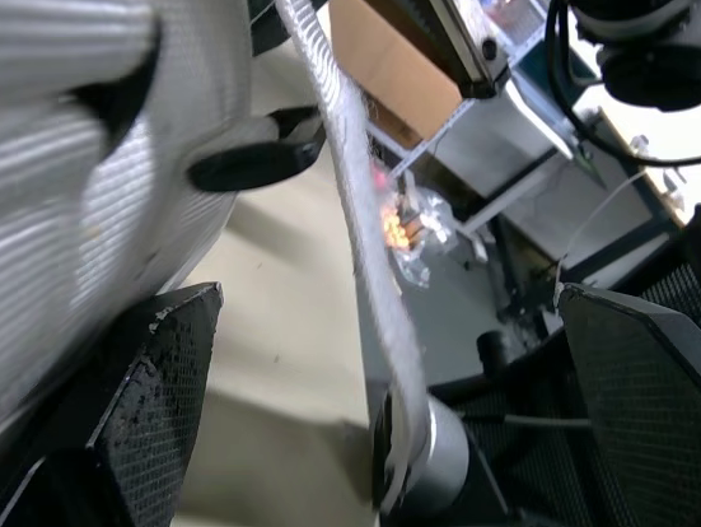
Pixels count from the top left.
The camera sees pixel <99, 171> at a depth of 5.7 centimetres.
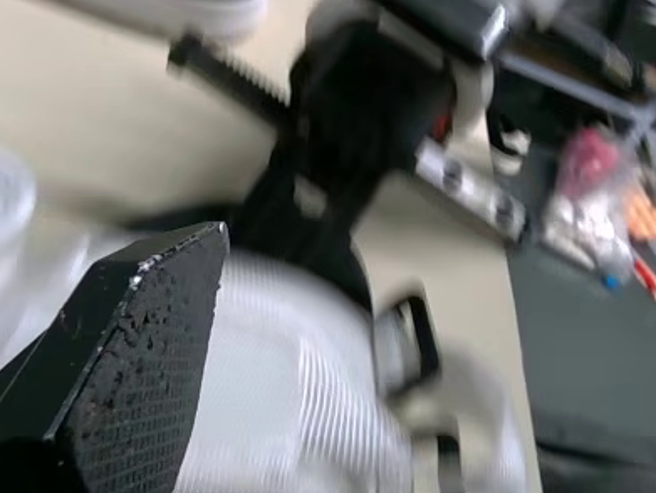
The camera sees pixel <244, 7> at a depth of 32.2 centimetres.
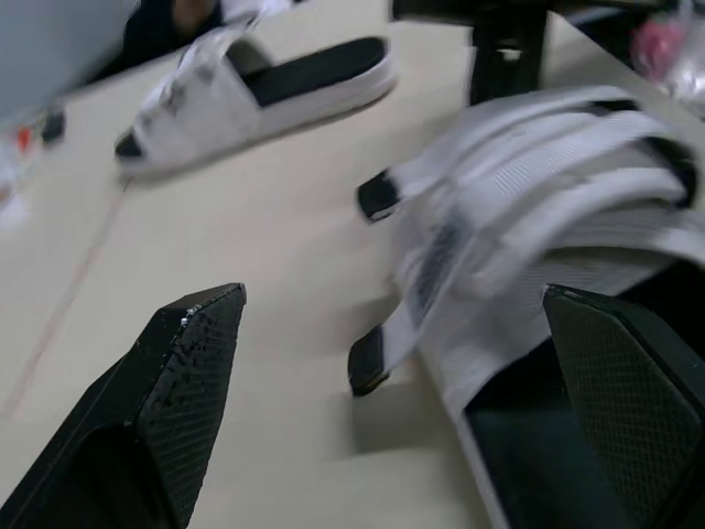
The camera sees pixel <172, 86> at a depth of 33.4 centimetres.
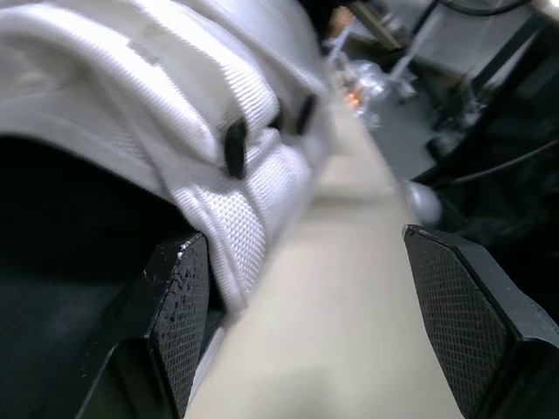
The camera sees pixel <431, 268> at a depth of 8.4 centimetres.
